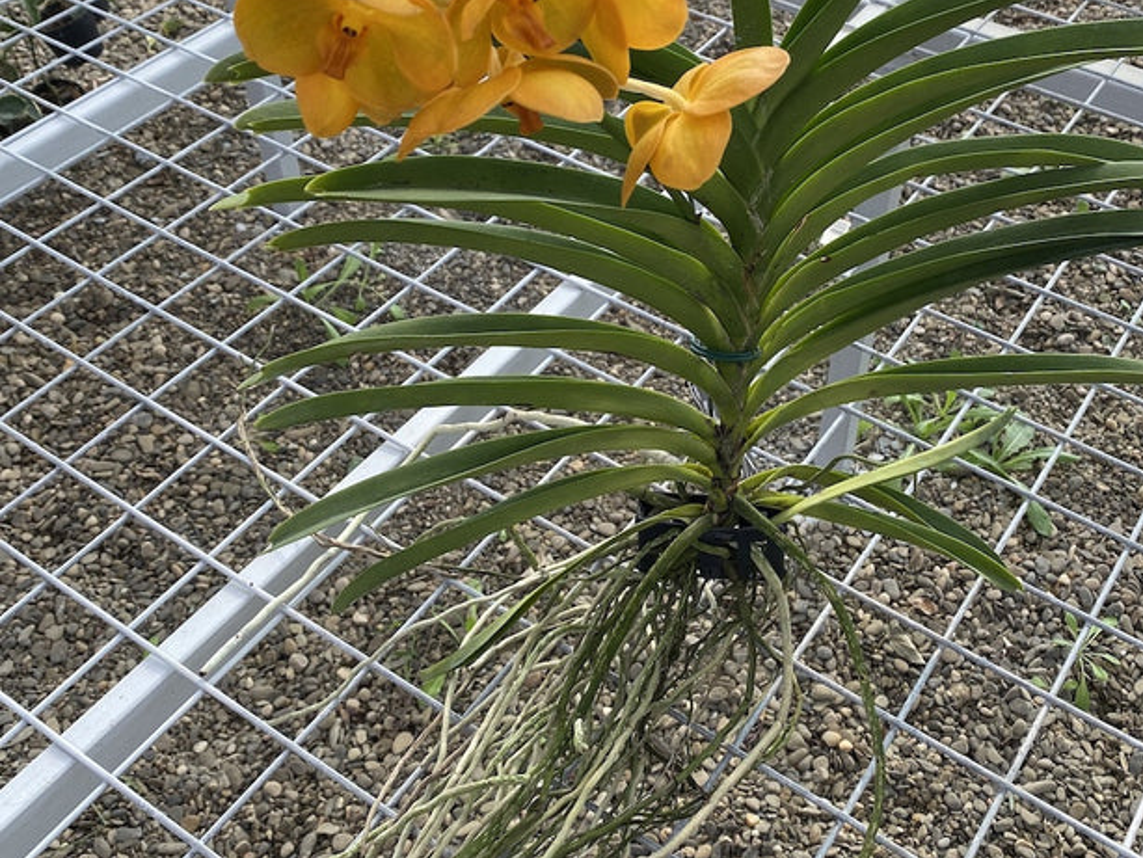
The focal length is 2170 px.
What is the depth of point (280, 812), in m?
1.576
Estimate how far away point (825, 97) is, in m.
1.081
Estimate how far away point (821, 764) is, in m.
1.592
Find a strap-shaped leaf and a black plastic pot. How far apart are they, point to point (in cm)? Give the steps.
Strap-shaped leaf: at (972, 86), depth ≈ 103.7 cm
Black plastic pot: at (713, 548), depth ≈ 116.7 cm
Gap across the image ≈ 26.0 cm
Depth gap = 116.7 − 103.7 = 13.0 cm
Straight-line distance = √(gap across the image² + depth gap²) = √(26.0² + 13.0²) = 29.1 cm
